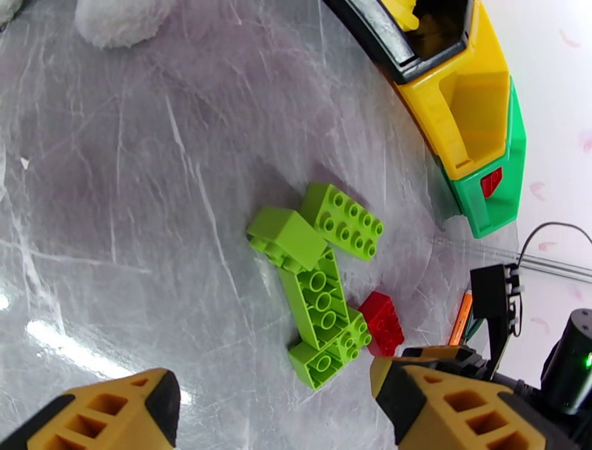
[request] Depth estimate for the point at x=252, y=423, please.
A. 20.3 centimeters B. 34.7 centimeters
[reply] A.
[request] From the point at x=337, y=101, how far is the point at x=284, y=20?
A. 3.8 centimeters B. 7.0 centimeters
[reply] B.
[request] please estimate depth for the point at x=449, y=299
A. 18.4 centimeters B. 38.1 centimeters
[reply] B.
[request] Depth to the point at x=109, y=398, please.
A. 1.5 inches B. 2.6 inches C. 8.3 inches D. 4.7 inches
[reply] B.
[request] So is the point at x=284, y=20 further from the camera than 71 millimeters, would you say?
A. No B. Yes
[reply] B.
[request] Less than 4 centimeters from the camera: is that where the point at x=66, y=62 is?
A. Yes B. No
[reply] B.
